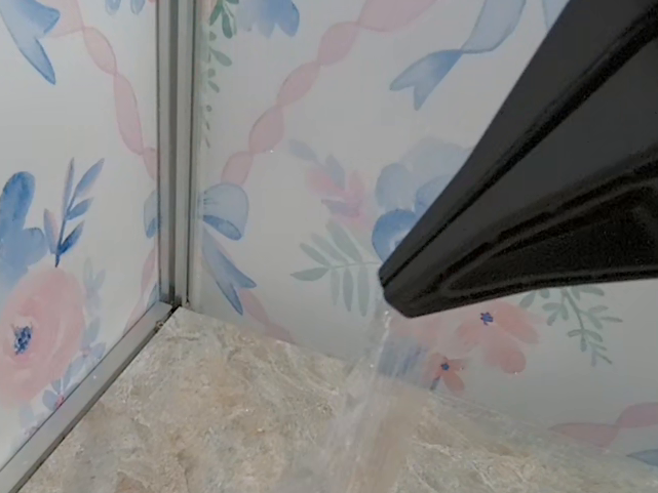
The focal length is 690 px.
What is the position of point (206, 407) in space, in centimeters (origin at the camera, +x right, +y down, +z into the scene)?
(-11.9, 14.7, 65.4)

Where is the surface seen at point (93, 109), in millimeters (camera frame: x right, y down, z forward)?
(-214, -116, 619)

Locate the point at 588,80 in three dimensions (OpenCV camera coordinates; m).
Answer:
(0.050, -0.030, 0.170)

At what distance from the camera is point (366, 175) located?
723 millimetres

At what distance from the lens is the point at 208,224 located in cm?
80.1

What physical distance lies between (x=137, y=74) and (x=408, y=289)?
55.1 centimetres

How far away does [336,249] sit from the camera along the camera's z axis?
0.77 metres

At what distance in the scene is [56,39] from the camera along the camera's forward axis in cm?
55.0

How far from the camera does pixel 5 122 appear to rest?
506 mm

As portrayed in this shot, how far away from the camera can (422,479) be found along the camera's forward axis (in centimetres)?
62.4

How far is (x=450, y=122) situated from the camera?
0.68 meters

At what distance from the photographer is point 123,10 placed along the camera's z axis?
63.7 centimetres

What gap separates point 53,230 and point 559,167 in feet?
1.67

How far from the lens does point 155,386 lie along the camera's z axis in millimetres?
664

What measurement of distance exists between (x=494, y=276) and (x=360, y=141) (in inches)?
20.64
